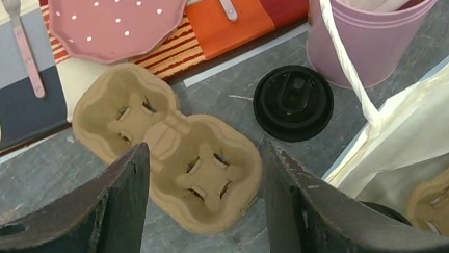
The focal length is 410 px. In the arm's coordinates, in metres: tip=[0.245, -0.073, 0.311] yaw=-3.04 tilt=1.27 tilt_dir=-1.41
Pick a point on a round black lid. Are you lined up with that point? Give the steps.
Round black lid: at (292, 103)
Spot straight below the gripper: (262, 226)
Error right in the image ≈ 0.040 m
Error up in the image ≈ 0.127 m
Image right, in the arm's axes = (cos(yaw), sin(yaw)) = (cos(-3.04), sin(-3.04)) = (-0.995, -0.101)
Image up, in the arm's axes = (-sin(yaw), cos(yaw)) = (0.101, -0.995)
Move = error right * image right + error up * image up = 0.040 * (-0.995, -0.101) + 0.127 * (0.101, -0.995) = (-0.027, -0.130) m
Goal = tip + move = (0.245, -0.073) + (-0.027, -0.130) = (0.218, -0.203) m
Length of the move = sqrt((-0.027)^2 + (-0.130)^2) = 0.133 m
Lined up (within 0.02 m)? 0.133 >= 0.02, so no
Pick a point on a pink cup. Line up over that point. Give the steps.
Pink cup: at (375, 38)
Spot straight below the gripper: (262, 226)
Error right in the image ≈ 0.113 m
Error up in the image ≈ 0.143 m
Image right, in the arm's axes = (cos(yaw), sin(yaw)) = (cos(-3.04), sin(-3.04)) = (-0.995, -0.101)
Image up, in the arm's axes = (-sin(yaw), cos(yaw)) = (0.101, -0.995)
Move = error right * image right + error up * image up = 0.113 * (-0.995, -0.101) + 0.143 * (0.101, -0.995) = (-0.098, -0.154) m
Goal = tip + move = (0.245, -0.073) + (-0.098, -0.154) = (0.147, -0.227) m
Length of the move = sqrt((-0.098)^2 + (-0.154)^2) = 0.183 m
Lined up before the move (within 0.02 m)? 0.183 >= 0.02, so no
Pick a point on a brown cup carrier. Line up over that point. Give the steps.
Brown cup carrier: at (205, 165)
Spot straight below the gripper: (262, 226)
Error right in the image ≈ -0.058 m
Error up in the image ≈ 0.063 m
Image right, in the arm's axes = (cos(yaw), sin(yaw)) = (cos(-3.04), sin(-3.04)) = (-0.995, -0.101)
Image up, in the arm's axes = (-sin(yaw), cos(yaw)) = (0.101, -0.995)
Move = error right * image right + error up * image up = -0.058 * (-0.995, -0.101) + 0.063 * (0.101, -0.995) = (0.064, -0.057) m
Goal = tip + move = (0.245, -0.073) + (0.064, -0.057) = (0.309, -0.130) m
Length of the move = sqrt(0.064^2 + (-0.057)^2) = 0.086 m
Lined up before the move (within 0.02 m)? 0.086 >= 0.02, so no
